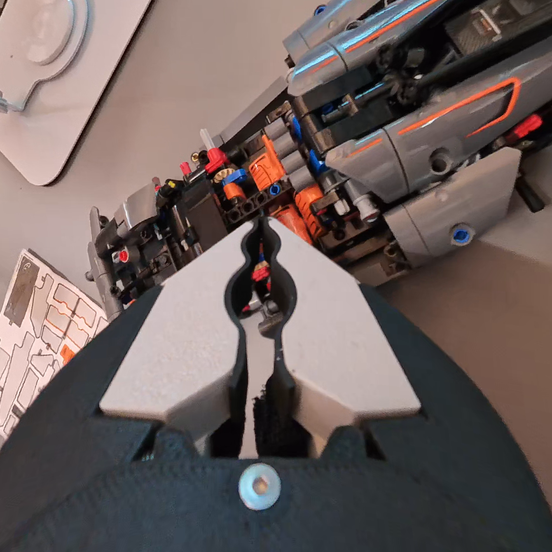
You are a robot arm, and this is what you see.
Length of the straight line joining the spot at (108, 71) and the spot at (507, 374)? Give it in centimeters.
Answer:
31.3
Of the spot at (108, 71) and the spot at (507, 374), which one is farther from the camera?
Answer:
spot at (108, 71)
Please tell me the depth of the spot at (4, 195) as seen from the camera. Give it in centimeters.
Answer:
28.5
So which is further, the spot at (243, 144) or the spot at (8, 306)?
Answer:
spot at (8, 306)
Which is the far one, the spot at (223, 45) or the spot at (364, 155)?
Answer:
spot at (223, 45)
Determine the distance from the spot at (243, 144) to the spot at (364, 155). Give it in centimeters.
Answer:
9.1
